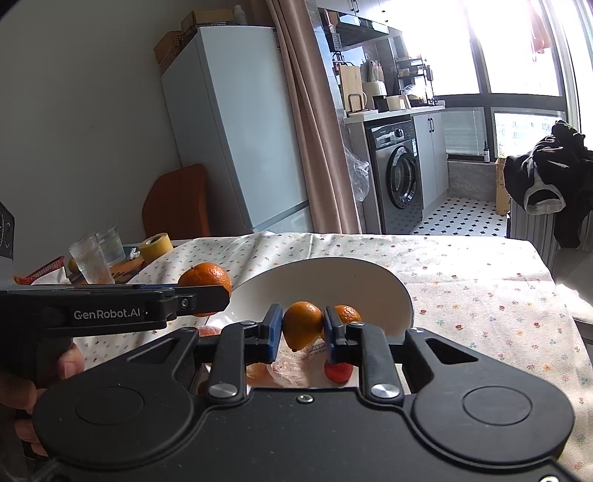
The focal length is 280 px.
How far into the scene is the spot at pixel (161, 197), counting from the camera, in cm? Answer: 121.3 cm.
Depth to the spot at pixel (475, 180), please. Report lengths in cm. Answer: 218.6 cm.
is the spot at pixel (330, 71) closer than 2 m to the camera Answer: Yes.
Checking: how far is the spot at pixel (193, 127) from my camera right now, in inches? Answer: 43.3 in.
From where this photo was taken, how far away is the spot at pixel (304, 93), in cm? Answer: 110.0 cm.
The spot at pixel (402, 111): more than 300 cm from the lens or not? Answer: No.
